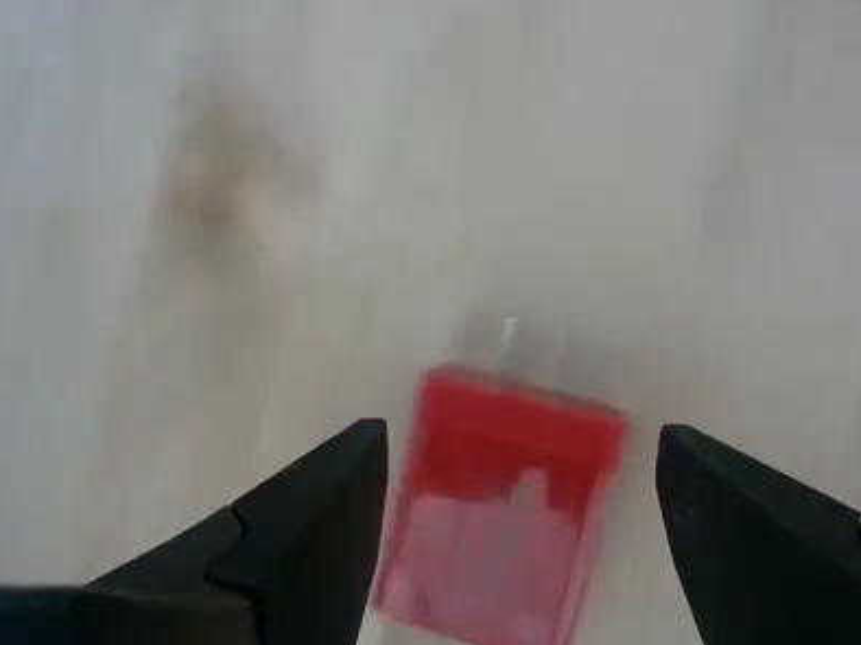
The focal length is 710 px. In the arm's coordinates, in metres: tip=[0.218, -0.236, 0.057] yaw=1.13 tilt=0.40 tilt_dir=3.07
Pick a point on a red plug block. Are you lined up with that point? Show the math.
Red plug block: at (514, 444)
Where the gripper would land: (532, 421)
Offset right in the picture ≈ -0.004 m
Offset up in the picture ≈ -0.005 m
Picture right, in the arm's axes = (cos(yaw), sin(yaw)) = (cos(1.13), sin(1.13)) = (0.427, 0.904)
Picture up, in the arm's axes = (-sin(yaw), cos(yaw)) = (-0.904, 0.427)
Move = offset right × picture right + offset up × picture up = -0.004 × (0.427, 0.904) + (-0.005) × (-0.904, 0.427) = (0.003, -0.006) m
Goal = tip + move = (0.218, -0.236) + (0.003, -0.006) = (0.221, -0.242) m
Distance to move = √(0.003² + (-0.006)²) = 0.007 m
Lined up (within 0.02 m)? 0.007 < 0.02, so yes
